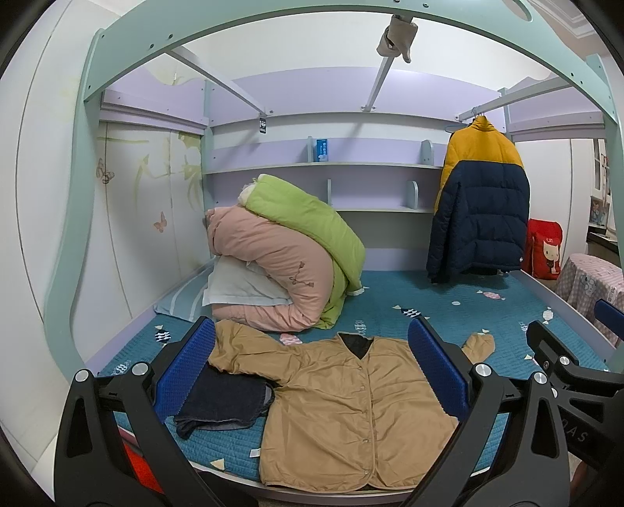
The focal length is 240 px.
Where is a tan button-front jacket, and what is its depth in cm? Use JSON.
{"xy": [343, 413], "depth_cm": 49.4}
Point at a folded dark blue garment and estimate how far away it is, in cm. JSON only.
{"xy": [226, 402], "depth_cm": 48.1}
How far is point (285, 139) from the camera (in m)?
1.233
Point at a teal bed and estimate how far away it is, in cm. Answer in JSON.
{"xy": [410, 312], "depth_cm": 96.1}
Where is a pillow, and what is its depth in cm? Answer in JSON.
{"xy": [234, 289], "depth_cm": 87.6}
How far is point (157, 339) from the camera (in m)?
0.757
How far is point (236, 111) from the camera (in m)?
1.189
